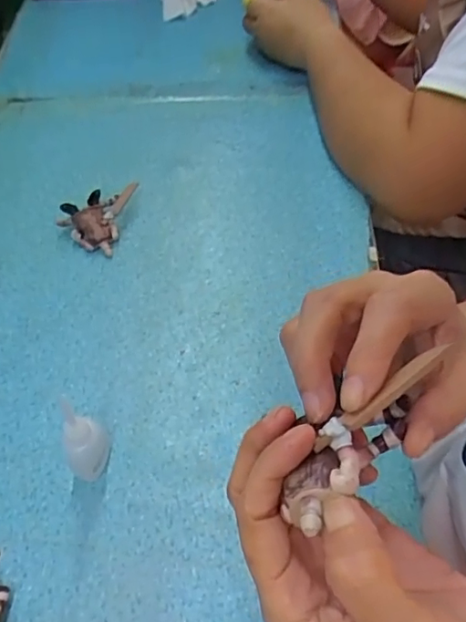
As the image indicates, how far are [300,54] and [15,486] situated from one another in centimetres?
53.9

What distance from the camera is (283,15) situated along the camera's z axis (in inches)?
24.12

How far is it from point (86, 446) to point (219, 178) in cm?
31.7

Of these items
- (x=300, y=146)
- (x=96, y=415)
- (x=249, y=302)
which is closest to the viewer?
(x=96, y=415)

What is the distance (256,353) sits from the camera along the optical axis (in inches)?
17.25

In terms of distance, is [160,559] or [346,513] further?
[160,559]

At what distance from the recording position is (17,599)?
1.083ft

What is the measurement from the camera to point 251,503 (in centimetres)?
19.4

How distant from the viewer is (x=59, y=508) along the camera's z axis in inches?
14.25

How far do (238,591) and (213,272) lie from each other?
0.257m

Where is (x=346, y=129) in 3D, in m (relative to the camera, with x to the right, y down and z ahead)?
(0.107, -0.175, 0.530)

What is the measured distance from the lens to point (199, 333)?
0.447m

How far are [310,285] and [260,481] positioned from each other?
30.8 cm

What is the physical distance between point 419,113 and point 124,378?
12.97 inches

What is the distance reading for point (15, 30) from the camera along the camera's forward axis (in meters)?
0.693

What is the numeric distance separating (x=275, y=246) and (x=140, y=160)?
0.585 ft

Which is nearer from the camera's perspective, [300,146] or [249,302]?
[249,302]

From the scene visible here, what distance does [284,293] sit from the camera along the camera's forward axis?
0.473m

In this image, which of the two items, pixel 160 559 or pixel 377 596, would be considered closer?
pixel 377 596

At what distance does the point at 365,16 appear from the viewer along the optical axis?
1231 millimetres

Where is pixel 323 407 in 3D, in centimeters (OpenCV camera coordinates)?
(3.3, 3.5, 20.2)

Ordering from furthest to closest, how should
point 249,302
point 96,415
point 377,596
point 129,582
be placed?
point 249,302 > point 96,415 > point 129,582 > point 377,596

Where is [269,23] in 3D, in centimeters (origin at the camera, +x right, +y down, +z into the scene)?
(4.0, -32.8, 62.1)
